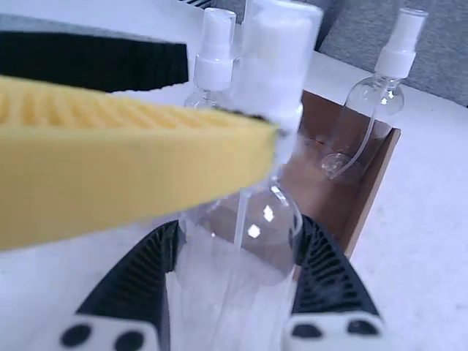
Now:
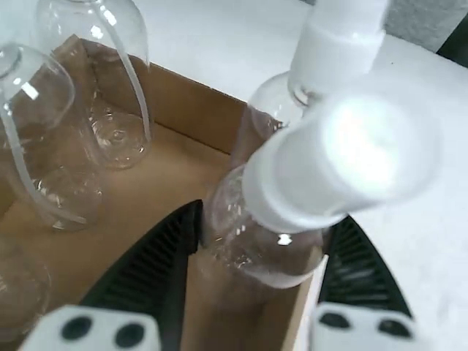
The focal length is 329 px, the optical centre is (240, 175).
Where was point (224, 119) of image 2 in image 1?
[321, 120]
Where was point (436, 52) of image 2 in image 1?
[466, 106]
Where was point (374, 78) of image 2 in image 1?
[418, 119]
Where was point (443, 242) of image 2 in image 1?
out of view
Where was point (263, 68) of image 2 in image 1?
hidden
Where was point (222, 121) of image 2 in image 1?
[320, 122]
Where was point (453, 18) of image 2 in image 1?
out of view
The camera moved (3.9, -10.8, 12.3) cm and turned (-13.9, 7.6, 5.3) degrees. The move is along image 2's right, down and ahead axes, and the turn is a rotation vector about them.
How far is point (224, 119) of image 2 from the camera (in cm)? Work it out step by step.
Match in image 1: (321, 120)
Lens distortion: small
Without the rotation = (321, 120) rotated by (13.9, -7.6, -5.3) degrees = (271, 29)
Shift in y = 29 − 119 = -90 px
Pixels from centre = 29 − 175 = -146 px
Depth = (focal length × move down − pixels from centre × move ahead) / shift = (329 × (-10.8) − (-146) × 12.3) / (-90) = (-3553.2 − (-1795.8)) / (-90) = -1757.4 / (-90) = 19.5 cm
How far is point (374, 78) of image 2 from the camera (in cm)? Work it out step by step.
Match in image 1: (418, 119)
Lens distortion: small
Without the rotation = (418, 119) rotated by (13.9, -7.6, -5.3) degrees = (367, 23)
Shift in y = 23 − 78 = -55 px
Pixels from centre = 23 − 175 = -152 px
Depth = (focal length × move down − pixels from centre × move ahead) / shift = (329 × (-10.8) − (-152) × 12.3) / (-55) = (-3553.2 − (-1869.6)) / (-55) = -1683.6 / (-55) = 30.6 cm
